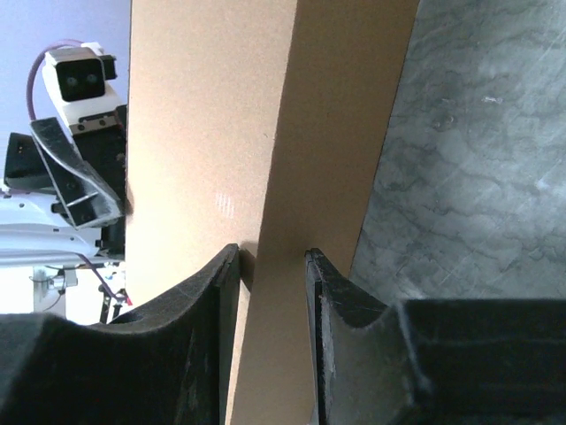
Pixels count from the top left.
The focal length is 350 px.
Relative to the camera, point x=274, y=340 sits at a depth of 16 centimetres.
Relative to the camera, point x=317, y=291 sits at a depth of 11 centimetres.
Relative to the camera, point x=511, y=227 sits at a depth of 11 centimetres.
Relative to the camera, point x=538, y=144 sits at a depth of 10 centimetres.
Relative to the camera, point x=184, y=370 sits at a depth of 7 centimetres.
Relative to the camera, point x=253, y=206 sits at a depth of 14 centimetres.
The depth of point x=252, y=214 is 14 centimetres.
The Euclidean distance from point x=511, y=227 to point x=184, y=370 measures 10 centimetres.
